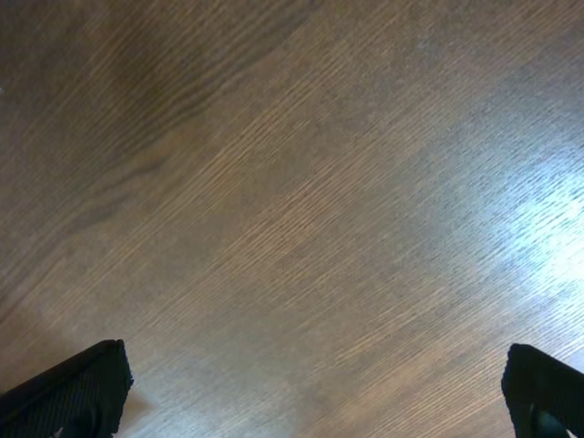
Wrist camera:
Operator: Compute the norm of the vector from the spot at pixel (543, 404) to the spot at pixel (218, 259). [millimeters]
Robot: Around 222 mm, point to point.
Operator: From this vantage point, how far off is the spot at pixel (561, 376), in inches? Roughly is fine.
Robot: 3 in.
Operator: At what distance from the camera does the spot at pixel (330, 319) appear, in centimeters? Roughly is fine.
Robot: Close to 28 cm.
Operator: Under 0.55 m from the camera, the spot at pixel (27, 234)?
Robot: Yep
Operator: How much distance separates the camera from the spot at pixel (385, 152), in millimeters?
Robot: Somewhere near 240 mm.
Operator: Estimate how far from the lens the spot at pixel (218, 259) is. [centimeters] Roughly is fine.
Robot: It's roughly 27 cm from the lens.
